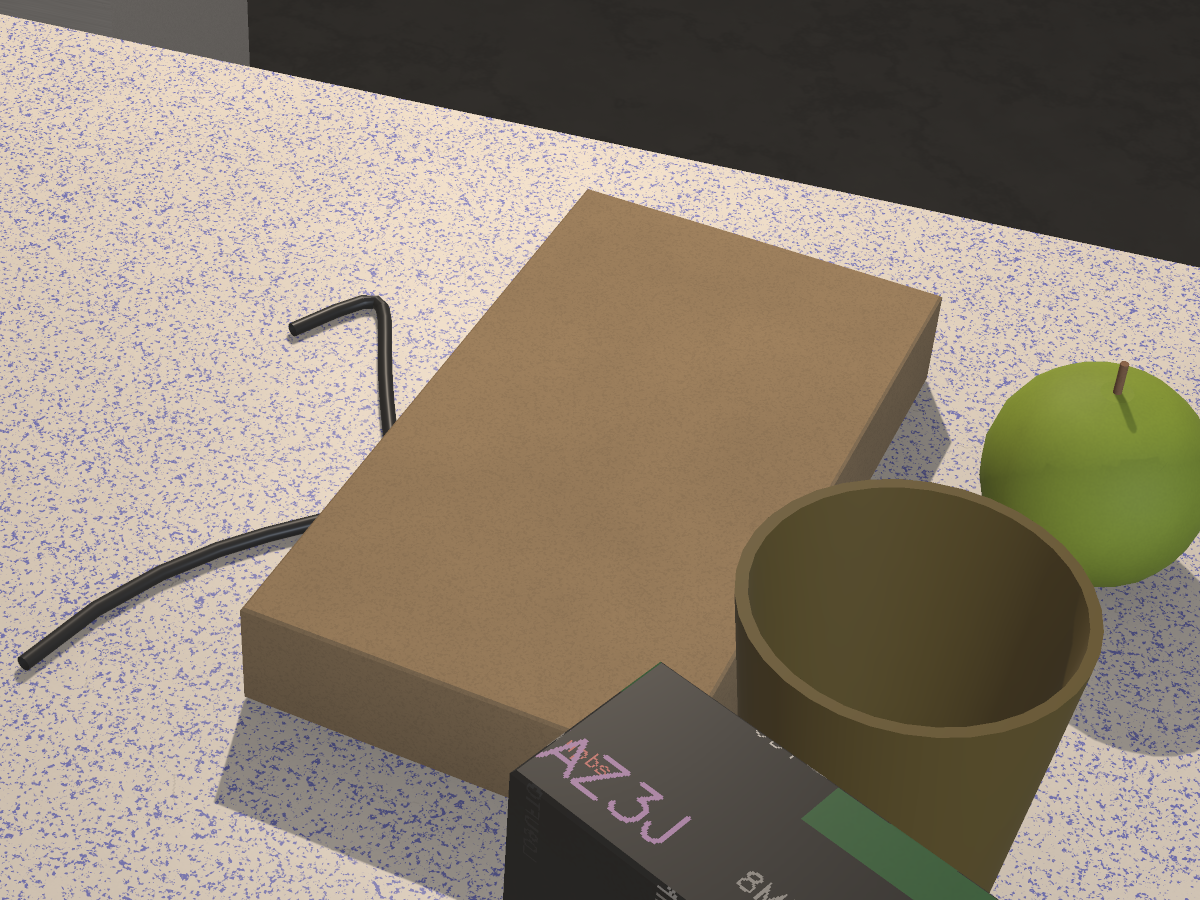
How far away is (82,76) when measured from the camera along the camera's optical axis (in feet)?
2.842

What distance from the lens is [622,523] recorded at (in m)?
0.651

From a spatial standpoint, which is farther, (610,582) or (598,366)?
(598,366)

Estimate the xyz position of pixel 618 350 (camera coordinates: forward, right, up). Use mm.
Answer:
(708, 5, 30)

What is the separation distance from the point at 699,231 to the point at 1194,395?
16.7 cm

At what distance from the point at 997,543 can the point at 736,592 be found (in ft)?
0.230

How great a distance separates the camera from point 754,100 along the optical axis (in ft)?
6.721

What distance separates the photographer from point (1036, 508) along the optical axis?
661mm

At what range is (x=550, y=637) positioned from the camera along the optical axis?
616 millimetres

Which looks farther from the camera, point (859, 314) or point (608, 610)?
point (859, 314)

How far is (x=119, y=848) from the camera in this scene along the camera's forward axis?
0.598 metres

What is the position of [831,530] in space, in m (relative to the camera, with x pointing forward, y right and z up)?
(0.562, 0.054, -0.019)

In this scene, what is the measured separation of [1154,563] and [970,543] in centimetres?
12.4

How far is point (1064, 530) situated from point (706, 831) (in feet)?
0.964

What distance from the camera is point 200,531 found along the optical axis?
0.687 meters

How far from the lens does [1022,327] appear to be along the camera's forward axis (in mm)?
786

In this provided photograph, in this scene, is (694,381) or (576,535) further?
(694,381)
